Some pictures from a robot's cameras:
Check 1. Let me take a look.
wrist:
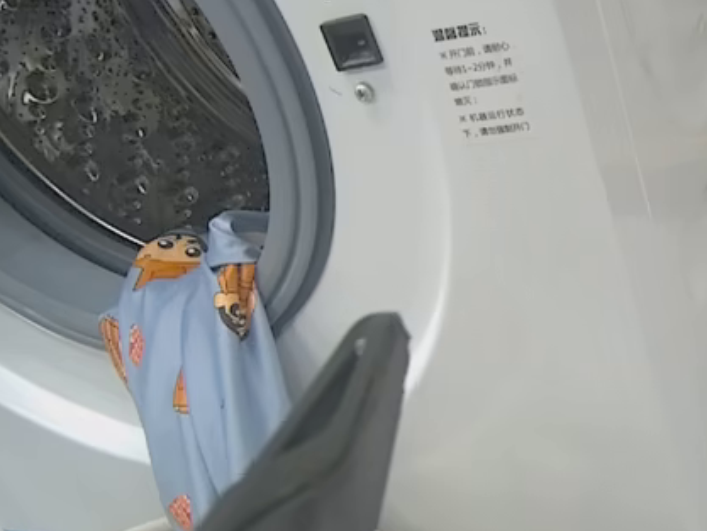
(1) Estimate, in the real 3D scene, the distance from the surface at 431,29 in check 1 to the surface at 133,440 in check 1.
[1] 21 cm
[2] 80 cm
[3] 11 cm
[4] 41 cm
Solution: 4
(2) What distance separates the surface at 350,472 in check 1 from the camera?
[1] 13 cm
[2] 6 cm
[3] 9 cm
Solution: 3
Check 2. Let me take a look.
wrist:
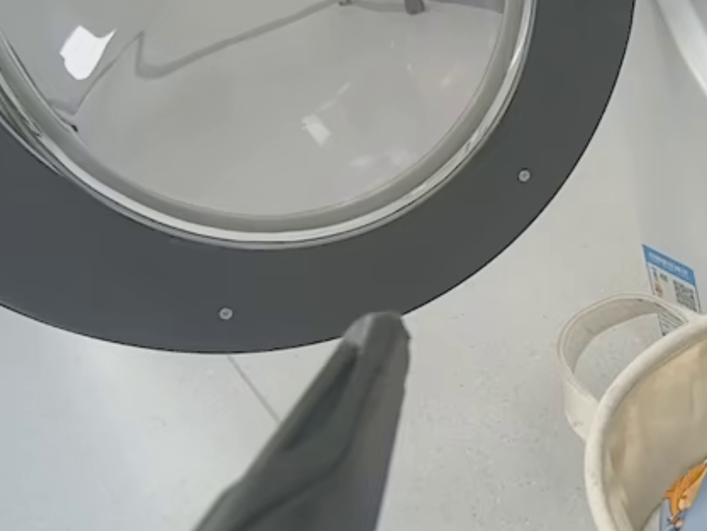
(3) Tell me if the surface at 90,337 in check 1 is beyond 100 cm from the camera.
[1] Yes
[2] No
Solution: 2
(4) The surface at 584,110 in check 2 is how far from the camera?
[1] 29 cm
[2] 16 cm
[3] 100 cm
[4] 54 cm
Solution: 4
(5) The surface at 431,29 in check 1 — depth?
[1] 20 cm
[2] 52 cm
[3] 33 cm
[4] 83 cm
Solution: 3
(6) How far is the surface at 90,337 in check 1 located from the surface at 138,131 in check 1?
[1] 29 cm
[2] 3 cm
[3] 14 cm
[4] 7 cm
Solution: 3
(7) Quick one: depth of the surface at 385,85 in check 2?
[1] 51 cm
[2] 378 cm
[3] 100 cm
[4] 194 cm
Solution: 1
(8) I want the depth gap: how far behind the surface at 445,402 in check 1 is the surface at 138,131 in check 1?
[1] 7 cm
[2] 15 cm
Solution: 2
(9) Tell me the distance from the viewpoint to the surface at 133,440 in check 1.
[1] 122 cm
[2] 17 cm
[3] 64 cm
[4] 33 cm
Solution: 3
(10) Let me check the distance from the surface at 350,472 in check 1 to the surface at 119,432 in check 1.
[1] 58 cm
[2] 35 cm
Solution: 1
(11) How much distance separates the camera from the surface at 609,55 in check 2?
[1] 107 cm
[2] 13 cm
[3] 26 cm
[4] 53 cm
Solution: 4
